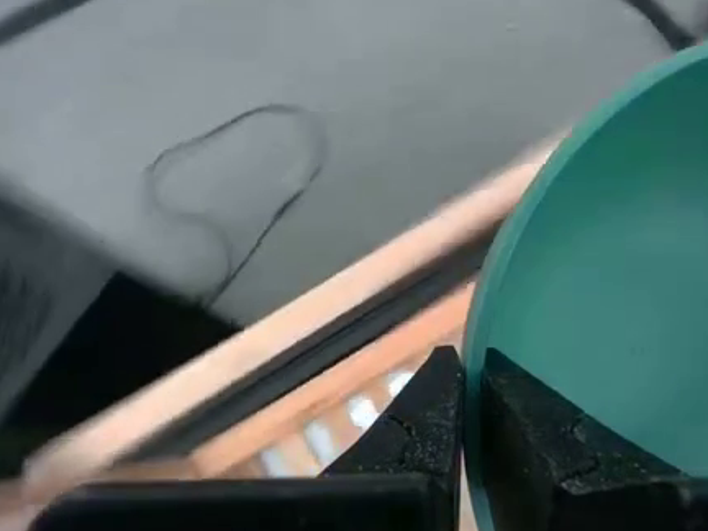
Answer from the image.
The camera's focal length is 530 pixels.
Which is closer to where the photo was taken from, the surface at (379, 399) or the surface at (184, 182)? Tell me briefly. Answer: It's the surface at (379, 399).
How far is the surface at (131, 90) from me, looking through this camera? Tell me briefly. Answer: Maybe 1205 mm.
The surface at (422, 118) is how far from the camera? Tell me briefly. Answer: Somewhere near 1125 mm.
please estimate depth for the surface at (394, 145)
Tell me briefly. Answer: That's 1119 mm.
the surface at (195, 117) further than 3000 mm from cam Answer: no
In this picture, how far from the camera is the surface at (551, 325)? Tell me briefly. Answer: Estimated at 120 mm.
